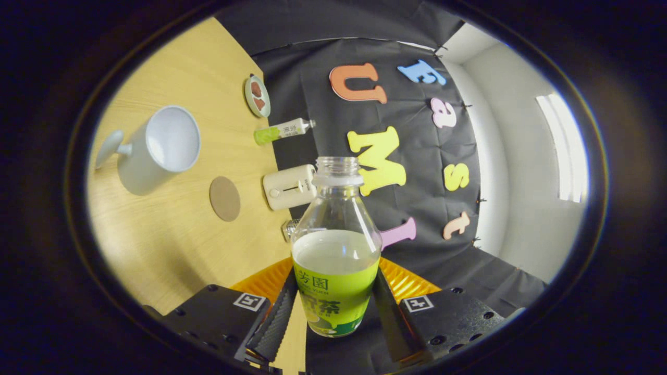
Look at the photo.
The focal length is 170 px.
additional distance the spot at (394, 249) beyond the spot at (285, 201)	42cm
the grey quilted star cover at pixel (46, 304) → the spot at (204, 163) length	grey quilted star cover not visible
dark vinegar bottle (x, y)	not in the image
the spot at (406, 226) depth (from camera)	93cm
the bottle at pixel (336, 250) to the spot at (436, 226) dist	114cm
